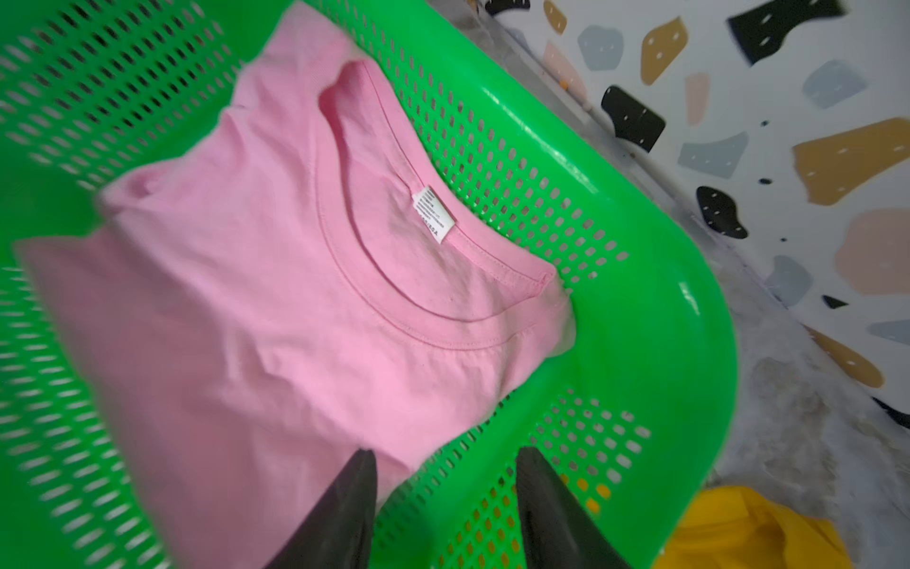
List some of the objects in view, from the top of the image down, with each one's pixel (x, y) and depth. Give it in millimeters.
1. pink shirt: [301, 289]; 198 mm
2. green plastic laundry basket: [633, 418]; 148 mm
3. yellow cloth: [728, 527]; 199 mm

